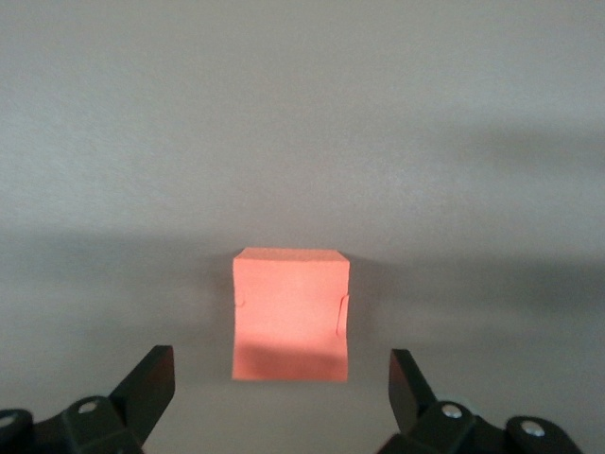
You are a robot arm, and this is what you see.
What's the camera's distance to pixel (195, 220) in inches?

9.3

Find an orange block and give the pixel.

(290, 314)

